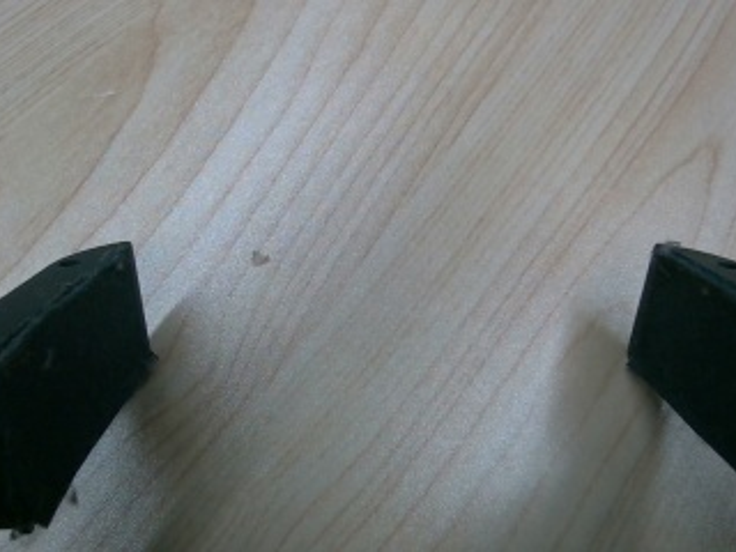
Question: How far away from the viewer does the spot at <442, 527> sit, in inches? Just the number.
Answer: 3.4

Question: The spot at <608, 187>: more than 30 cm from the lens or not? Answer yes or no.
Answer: no

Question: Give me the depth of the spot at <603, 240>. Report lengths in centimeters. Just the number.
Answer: 10.9

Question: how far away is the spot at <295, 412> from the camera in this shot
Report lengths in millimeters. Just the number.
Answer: 94

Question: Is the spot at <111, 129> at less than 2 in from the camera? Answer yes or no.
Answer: no

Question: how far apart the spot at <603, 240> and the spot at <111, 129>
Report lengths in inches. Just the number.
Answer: 4.5

